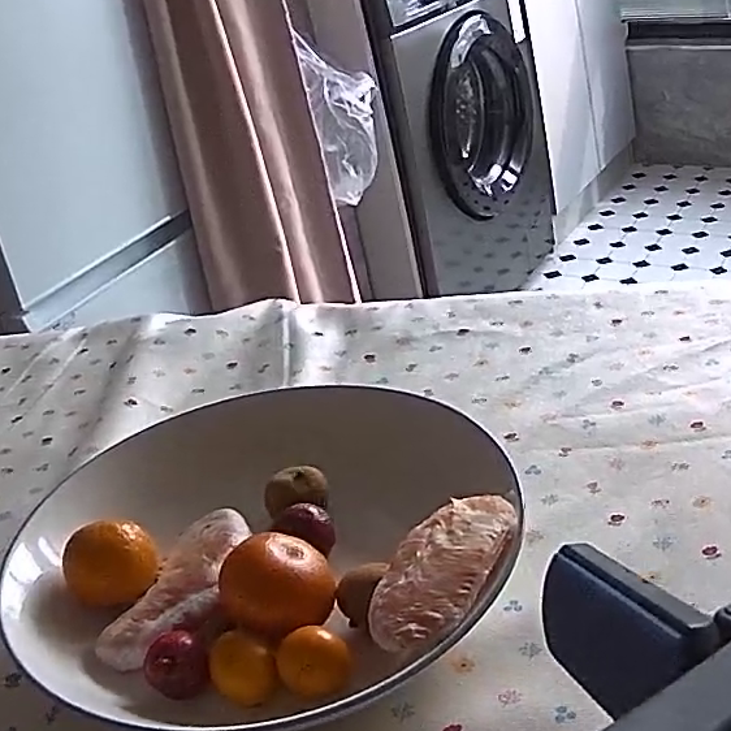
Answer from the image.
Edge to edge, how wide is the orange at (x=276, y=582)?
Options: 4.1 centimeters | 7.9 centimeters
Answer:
4.1 centimeters
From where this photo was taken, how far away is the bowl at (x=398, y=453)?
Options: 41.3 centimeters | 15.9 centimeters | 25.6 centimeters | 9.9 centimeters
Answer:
41.3 centimeters
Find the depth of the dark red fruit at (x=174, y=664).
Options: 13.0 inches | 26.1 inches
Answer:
13.0 inches
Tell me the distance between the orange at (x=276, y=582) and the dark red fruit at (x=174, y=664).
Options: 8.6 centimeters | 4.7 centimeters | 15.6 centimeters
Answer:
4.7 centimeters
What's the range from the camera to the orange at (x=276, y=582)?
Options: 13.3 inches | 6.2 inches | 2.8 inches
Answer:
13.3 inches
